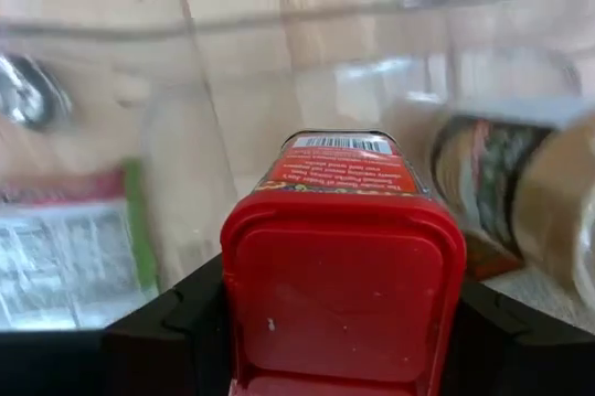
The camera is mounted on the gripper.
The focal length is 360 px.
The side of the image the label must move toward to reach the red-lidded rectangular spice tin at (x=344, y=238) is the left.
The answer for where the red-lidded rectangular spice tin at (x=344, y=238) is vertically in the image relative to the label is down.
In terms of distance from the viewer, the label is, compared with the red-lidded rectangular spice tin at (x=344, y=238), farther.
